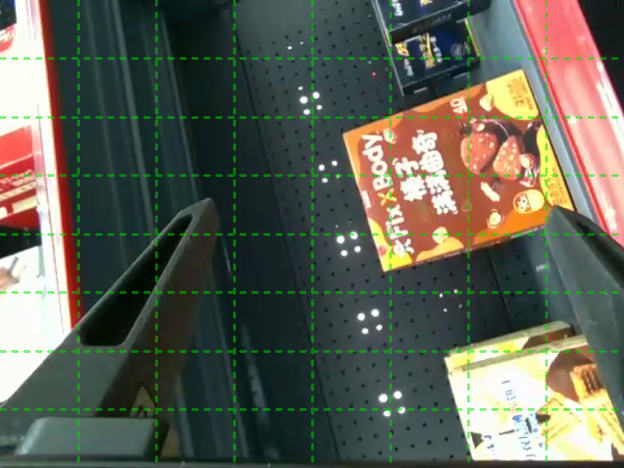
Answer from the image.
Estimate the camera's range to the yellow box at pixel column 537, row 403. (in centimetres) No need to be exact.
about 35 cm
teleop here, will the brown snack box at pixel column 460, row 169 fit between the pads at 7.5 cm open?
nope
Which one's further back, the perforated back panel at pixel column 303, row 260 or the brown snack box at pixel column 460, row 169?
the perforated back panel
